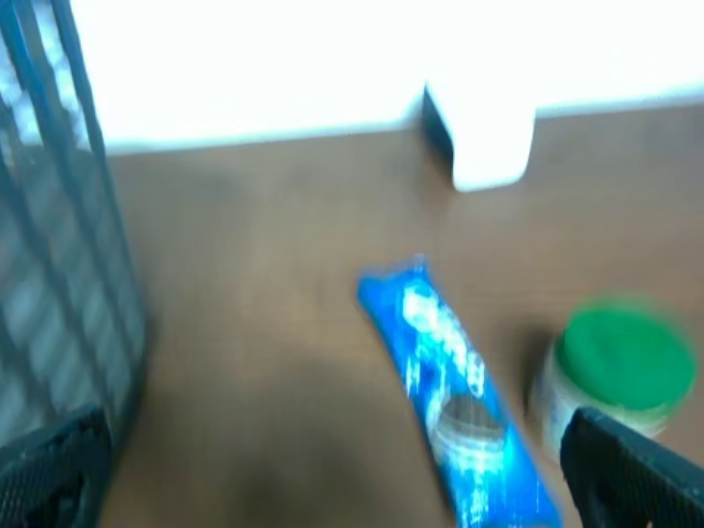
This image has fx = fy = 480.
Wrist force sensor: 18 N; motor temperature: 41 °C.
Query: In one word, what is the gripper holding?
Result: Nothing
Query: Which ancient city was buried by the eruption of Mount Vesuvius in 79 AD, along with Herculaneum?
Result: Pompeii
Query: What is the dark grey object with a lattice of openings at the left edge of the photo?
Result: It is a basket.
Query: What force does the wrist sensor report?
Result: 18 N
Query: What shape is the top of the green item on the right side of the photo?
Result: The top of the green item is round.
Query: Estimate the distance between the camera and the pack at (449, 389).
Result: Roughly 30.1 cm.
